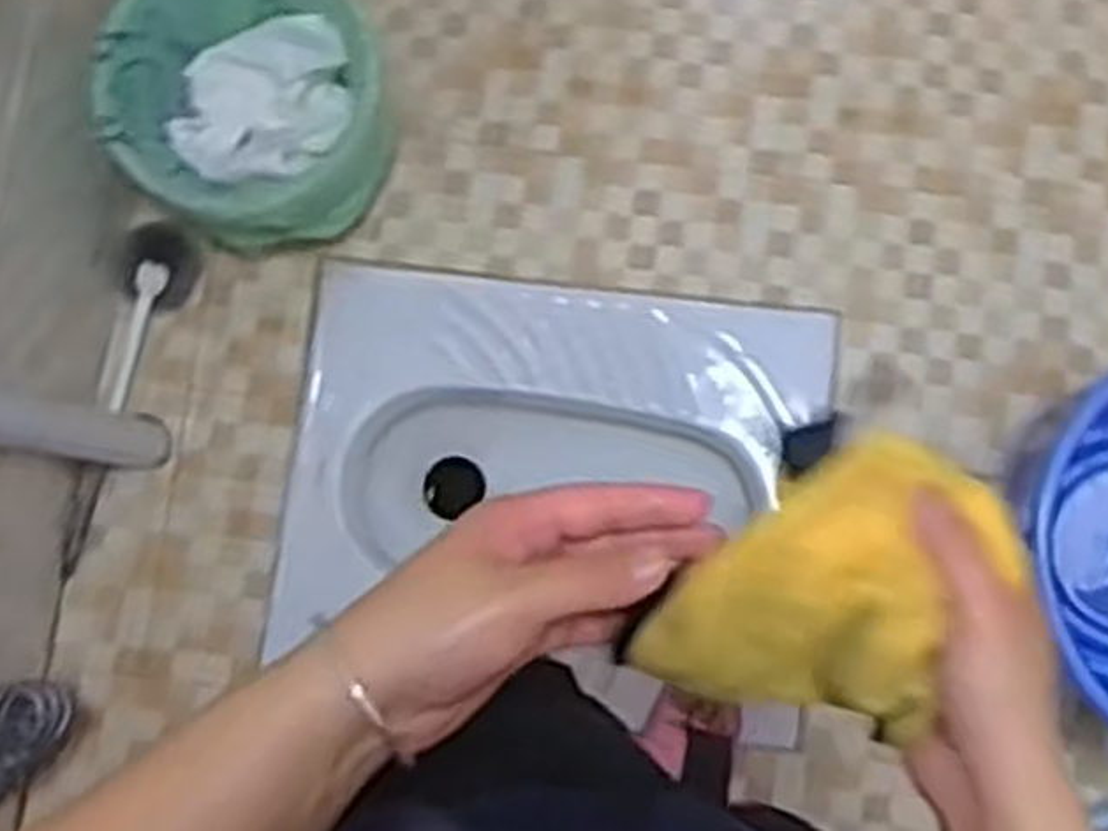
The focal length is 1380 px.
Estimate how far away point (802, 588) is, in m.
0.514
